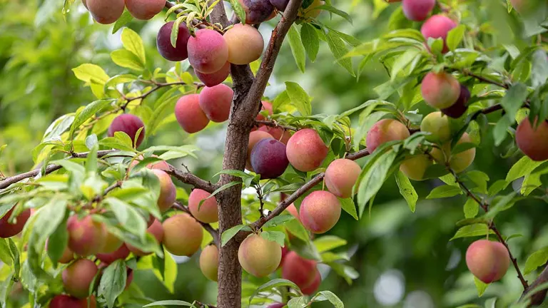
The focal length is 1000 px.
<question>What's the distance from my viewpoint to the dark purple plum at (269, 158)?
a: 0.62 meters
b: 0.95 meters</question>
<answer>b</answer>
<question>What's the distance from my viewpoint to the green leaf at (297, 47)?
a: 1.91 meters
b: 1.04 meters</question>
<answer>b</answer>
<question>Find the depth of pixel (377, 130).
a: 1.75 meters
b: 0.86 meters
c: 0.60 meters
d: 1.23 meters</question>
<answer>b</answer>
